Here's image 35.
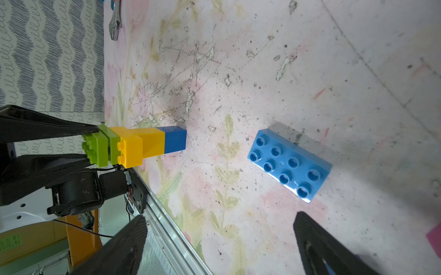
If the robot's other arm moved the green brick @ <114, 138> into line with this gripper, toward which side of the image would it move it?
right
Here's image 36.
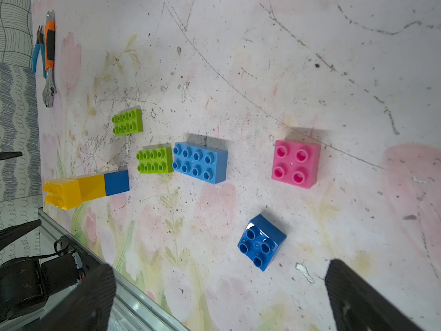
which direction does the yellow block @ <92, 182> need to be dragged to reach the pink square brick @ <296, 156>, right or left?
right
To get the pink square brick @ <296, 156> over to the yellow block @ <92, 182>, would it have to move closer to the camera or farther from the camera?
farther
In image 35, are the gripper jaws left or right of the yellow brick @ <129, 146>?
right
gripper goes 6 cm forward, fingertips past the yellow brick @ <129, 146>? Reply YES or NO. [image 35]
NO
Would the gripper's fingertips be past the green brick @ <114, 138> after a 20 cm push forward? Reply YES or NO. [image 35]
YES
